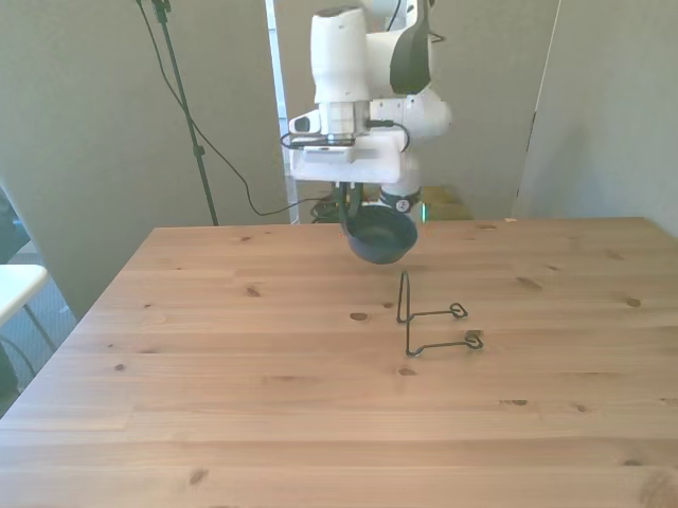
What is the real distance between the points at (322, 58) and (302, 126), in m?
0.11
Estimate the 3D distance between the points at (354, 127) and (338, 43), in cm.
11.6
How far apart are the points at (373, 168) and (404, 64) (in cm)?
16.4
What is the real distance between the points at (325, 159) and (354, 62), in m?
0.15
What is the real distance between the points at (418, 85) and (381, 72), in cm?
6.3
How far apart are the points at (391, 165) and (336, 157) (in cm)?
9.5
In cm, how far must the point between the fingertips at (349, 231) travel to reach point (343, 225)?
1.8
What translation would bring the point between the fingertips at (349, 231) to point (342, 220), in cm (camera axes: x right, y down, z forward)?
-1.1, -1.8, -1.5
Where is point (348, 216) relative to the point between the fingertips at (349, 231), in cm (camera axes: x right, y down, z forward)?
-0.2, -2.4, -2.3
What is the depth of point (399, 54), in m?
0.64
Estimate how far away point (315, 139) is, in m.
0.67
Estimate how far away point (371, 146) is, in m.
0.65
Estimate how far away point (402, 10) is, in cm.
75.2
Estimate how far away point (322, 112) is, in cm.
63.1
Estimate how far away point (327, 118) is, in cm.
62.8
